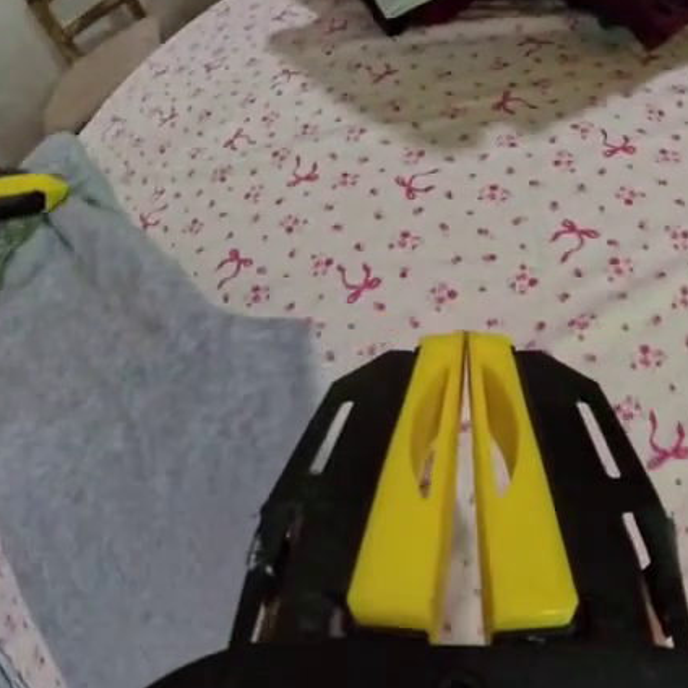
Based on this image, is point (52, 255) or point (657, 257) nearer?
point (657, 257)

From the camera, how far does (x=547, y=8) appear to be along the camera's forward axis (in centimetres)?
39.2

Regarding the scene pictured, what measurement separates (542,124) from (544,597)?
0.39 metres

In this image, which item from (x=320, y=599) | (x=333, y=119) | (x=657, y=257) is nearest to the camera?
(x=320, y=599)

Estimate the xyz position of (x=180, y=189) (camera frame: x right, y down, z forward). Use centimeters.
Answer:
(-17.3, -15.6, 45.1)

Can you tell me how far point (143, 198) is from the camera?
1.534ft

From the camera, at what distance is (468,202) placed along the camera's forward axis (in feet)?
1.10

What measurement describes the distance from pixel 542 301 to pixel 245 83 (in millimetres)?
429

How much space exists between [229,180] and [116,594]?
37.0cm

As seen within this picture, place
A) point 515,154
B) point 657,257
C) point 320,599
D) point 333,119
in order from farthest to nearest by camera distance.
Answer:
1. point 333,119
2. point 515,154
3. point 657,257
4. point 320,599

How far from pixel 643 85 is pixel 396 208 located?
27.1cm

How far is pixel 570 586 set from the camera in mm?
56

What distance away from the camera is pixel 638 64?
33.4cm

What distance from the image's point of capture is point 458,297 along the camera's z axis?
30.9cm

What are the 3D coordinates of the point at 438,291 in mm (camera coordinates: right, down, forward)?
(66, -38, 315)

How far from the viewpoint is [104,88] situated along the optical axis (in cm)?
130.3

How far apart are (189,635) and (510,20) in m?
0.63

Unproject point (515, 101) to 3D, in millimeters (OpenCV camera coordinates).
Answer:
(146, -223, 359)

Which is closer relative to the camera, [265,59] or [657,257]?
[657,257]

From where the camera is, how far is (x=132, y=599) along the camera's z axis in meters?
0.30

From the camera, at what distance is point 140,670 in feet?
0.91

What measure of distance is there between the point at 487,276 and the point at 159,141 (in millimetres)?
423

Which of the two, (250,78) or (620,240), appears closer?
(620,240)
